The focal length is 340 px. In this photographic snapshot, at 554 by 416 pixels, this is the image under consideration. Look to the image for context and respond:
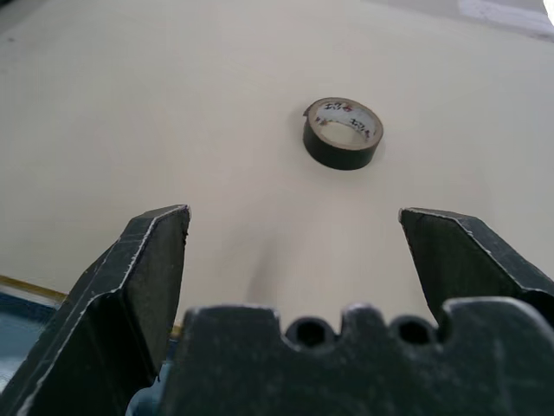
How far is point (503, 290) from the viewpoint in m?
0.061

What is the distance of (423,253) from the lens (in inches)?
3.59

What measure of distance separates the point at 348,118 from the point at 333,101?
1.6 centimetres

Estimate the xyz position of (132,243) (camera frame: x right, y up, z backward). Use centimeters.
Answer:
(-2.8, -0.7, -6.7)

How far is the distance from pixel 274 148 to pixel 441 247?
154 mm

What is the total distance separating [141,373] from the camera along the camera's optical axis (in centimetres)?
6.5

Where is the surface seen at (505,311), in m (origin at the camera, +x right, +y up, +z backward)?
(0.034, -0.016, -0.050)

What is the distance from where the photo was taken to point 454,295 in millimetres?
76

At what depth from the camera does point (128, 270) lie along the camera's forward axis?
0.061 meters

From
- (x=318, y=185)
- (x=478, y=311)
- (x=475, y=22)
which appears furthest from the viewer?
(x=475, y=22)

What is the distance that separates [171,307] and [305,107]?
205 millimetres

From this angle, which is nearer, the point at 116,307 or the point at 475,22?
the point at 116,307

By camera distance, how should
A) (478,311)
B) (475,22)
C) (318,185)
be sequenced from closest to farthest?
1. (478,311)
2. (318,185)
3. (475,22)

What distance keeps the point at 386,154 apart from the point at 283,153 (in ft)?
0.235

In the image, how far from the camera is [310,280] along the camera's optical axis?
0.542 feet

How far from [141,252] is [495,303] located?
0.061 meters

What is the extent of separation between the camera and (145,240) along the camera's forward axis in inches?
2.69

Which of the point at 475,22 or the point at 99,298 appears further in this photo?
the point at 475,22

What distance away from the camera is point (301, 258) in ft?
0.564

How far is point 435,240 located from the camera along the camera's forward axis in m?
0.084

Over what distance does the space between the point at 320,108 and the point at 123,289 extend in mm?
203

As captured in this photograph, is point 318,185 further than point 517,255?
Yes

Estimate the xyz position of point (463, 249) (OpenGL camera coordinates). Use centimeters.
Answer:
(4.0, -0.9, -7.2)
